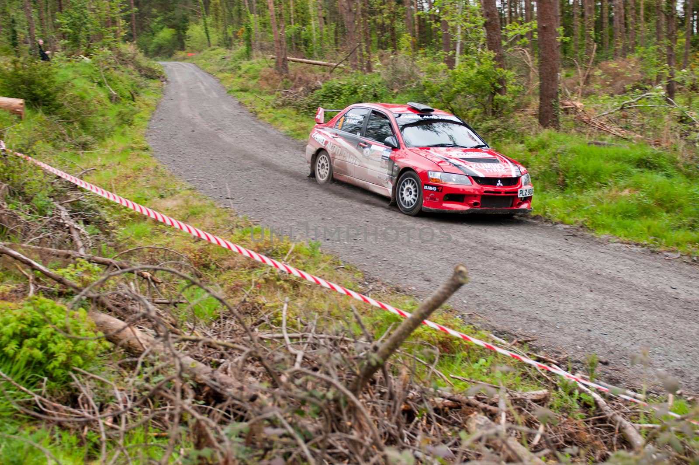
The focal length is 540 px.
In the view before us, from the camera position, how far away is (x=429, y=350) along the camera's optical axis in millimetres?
3258

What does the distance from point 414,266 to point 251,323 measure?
2.59 metres

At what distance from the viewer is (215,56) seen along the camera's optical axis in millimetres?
51531

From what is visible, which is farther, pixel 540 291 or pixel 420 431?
pixel 540 291

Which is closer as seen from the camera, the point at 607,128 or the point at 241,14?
the point at 607,128

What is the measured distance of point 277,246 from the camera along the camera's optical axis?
6.69m

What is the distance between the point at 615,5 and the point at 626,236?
27361 millimetres

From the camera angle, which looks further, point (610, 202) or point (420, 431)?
point (610, 202)

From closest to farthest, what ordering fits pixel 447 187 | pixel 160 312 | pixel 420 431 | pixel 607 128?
pixel 420 431
pixel 160 312
pixel 447 187
pixel 607 128

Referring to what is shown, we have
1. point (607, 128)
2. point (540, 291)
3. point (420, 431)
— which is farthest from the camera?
point (607, 128)

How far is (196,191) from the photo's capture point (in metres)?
9.88

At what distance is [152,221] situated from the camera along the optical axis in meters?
7.66

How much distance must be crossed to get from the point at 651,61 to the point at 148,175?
1604cm

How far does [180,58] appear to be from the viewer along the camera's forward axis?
63.0 m

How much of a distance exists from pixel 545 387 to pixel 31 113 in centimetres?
1326

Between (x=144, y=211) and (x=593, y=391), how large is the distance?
19.3ft

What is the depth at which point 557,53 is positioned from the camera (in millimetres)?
12992

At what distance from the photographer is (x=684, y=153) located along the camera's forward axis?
33.5ft

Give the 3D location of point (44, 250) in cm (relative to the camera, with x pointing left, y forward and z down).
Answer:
(293, 515, 18)

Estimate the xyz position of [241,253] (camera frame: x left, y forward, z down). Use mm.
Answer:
(1253, 6211, 248)

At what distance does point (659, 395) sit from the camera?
420 cm

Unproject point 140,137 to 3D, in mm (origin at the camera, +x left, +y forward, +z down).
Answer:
(5877, 15070, -2665)

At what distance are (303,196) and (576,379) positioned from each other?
22.0 feet
